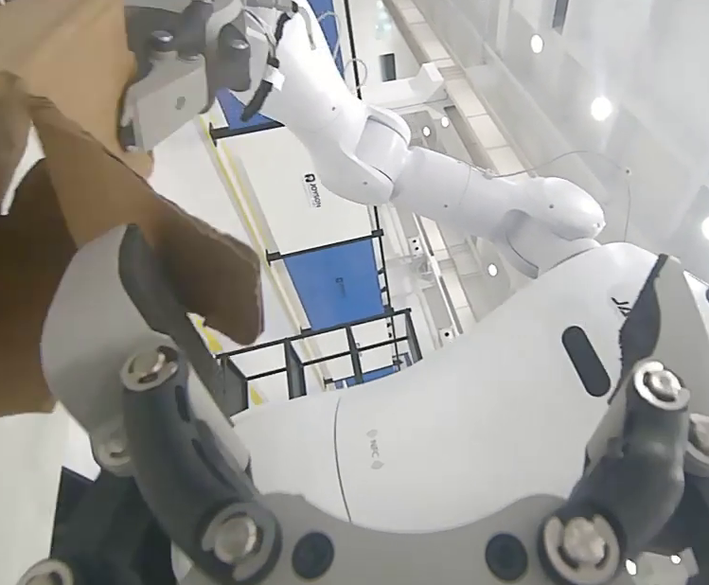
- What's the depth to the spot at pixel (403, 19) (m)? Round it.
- Approximately 6.26 m
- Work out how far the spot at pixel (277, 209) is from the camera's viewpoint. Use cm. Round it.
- Approximately 415 cm
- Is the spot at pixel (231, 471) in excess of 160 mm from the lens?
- Nope
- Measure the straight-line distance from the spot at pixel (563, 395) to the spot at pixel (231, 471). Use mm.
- Approximately 394 mm
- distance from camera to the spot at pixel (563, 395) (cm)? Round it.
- Approximately 40 cm
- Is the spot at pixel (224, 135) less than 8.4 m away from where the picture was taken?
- Yep
